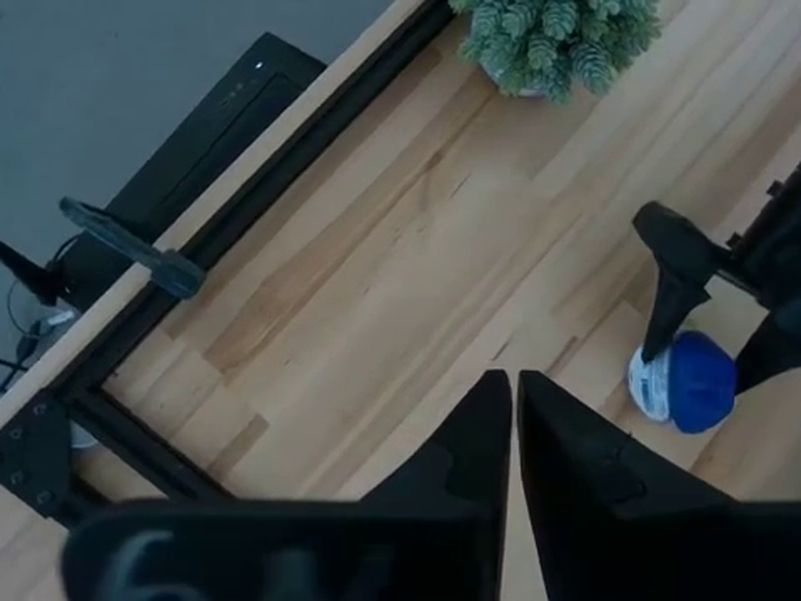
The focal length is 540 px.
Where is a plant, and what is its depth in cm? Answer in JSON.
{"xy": [543, 42], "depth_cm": 33.1}
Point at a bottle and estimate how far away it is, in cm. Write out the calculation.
Location: (680, 384)
Edge pixels: (636, 403), (734, 365)
Apparent size = √((734 - 636)² + (403 - 365)²) = 105 px
Physical size ≈ 7.4 cm
Depth = focal length × physical size / apparent size = 540 × 7.4 / 105 = 38.1 cm
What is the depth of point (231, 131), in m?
0.754
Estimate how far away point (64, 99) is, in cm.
115.2
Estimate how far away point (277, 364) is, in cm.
40.0
